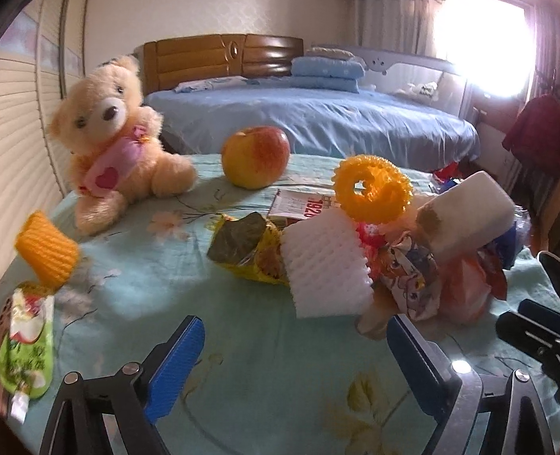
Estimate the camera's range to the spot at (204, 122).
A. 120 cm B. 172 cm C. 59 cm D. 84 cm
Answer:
C
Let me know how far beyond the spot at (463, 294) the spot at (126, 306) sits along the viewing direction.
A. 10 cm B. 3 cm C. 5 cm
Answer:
B
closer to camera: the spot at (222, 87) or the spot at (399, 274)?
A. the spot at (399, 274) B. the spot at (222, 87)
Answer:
A
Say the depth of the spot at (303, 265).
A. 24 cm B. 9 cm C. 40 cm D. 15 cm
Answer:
D
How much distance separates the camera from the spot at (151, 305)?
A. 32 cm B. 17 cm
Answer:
B
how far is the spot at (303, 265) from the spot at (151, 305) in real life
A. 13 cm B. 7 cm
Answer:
A
